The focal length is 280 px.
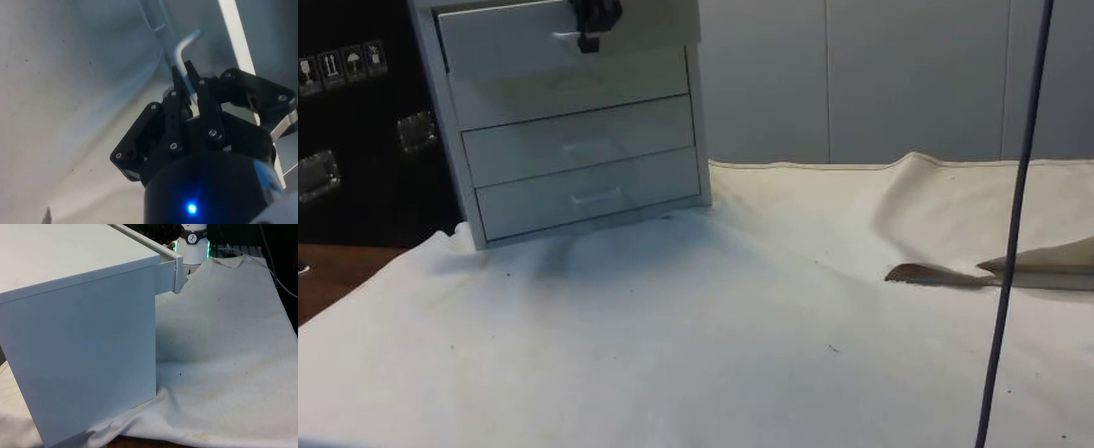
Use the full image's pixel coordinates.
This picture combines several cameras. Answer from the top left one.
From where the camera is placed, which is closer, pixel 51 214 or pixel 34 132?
pixel 34 132

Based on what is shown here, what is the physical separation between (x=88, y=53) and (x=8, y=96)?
146 millimetres

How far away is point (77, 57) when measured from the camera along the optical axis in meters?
0.479

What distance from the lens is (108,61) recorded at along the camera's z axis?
505 millimetres

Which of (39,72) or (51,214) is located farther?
(51,214)

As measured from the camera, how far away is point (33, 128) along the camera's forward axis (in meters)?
0.495

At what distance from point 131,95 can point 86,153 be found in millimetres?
143

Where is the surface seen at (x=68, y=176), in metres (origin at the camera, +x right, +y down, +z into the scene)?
(-0.161, 0.117, 0.561)

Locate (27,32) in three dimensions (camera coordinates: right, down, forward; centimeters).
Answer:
(-18.6, -12.8, 43.3)

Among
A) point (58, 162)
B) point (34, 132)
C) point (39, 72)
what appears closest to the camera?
point (39, 72)

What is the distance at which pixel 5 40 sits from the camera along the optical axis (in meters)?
0.425

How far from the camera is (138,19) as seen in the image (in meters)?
0.496

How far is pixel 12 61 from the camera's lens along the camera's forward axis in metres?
0.440

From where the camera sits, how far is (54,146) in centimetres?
52.3

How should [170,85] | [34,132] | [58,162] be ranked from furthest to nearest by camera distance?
[170,85] → [58,162] → [34,132]

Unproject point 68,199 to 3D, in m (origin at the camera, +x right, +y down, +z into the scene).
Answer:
(-0.166, 0.167, 0.582)

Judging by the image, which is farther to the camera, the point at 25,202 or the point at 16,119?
the point at 25,202

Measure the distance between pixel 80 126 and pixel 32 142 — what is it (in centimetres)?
8.7

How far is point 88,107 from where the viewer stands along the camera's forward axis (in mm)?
523

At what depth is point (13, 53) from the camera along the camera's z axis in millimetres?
437

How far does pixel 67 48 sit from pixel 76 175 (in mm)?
251

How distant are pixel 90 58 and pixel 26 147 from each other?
0.192m

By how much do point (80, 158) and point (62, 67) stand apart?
18.4 centimetres
